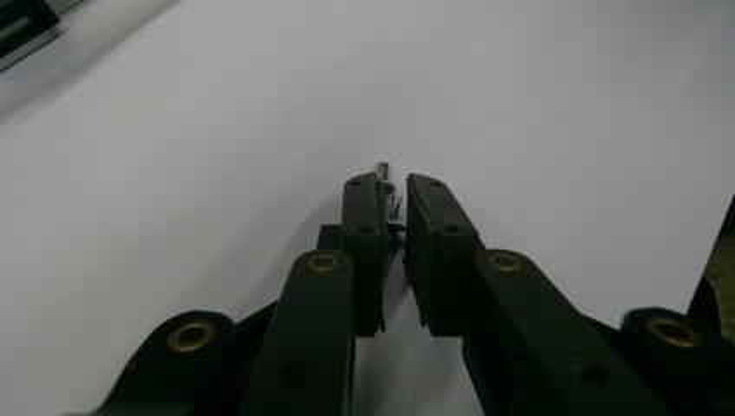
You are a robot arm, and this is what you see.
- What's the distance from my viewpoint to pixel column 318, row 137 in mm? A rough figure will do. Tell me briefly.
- Somewhere near 120 millimeters.
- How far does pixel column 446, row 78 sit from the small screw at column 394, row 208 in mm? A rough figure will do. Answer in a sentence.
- My estimate is 60 millimeters.
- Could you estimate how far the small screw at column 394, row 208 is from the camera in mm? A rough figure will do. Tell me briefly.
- Looks like 102 millimeters.
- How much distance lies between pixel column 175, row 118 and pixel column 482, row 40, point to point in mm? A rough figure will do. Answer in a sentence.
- They're about 113 millimeters apart.
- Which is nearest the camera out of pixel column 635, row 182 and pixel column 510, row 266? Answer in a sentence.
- I'd say pixel column 510, row 266.
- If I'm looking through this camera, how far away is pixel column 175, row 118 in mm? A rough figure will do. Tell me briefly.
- Roughly 118 millimeters from the viewpoint.
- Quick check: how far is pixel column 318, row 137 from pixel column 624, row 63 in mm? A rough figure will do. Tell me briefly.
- About 124 millimeters, straight-line.
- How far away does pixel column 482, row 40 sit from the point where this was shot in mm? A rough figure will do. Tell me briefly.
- Estimated at 142 millimeters.
